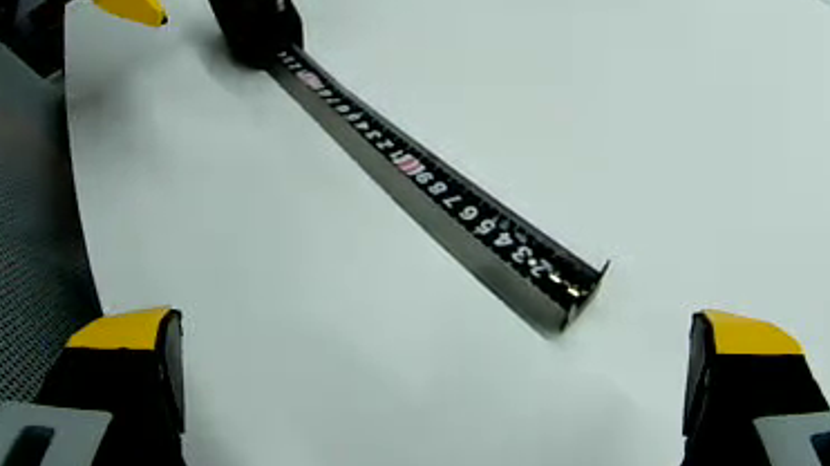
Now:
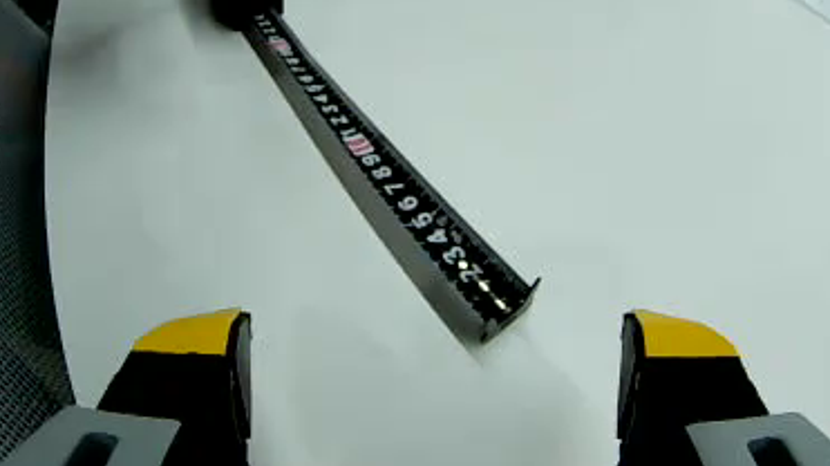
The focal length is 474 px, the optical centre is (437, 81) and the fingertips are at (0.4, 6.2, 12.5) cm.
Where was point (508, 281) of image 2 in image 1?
[577, 270]
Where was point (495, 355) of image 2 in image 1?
[575, 339]
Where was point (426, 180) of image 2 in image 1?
[482, 190]
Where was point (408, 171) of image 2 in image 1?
[463, 184]
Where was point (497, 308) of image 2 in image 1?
[571, 295]
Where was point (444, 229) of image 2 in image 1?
[508, 232]
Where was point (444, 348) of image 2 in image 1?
[524, 341]
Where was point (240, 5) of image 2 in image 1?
[259, 44]
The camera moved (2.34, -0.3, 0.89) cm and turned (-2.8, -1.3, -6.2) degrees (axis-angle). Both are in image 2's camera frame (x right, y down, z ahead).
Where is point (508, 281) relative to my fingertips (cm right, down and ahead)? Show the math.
Match in image 1: (577, 270)
Lens distortion: too large to triangulate
Estimated depth ≈ 15.6 cm
Right of the camera ≈ 2.5 cm
Down from the camera ≈ 7.1 cm
Offset = (right, down, depth) - fingertips = (2.5, 7.1, 15.6) - (0.4, 6.2, 12.5) = (2.1, 0.9, 3.1) cm
Between the fingers? no
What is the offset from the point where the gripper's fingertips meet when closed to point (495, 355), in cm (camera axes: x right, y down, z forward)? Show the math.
Match in image 1: (575, 339)
Lens distortion: too large to triangulate
Estimated depth ≈ 14.7 cm
Right of the camera ≈ 2.1 cm
Down from the camera ≈ 9.7 cm
Offset = (right, down, depth) - fingertips = (2.1, 9.7, 14.7) - (0.4, 6.2, 12.5) = (1.7, 3.5, 2.2) cm
Between the fingers? no
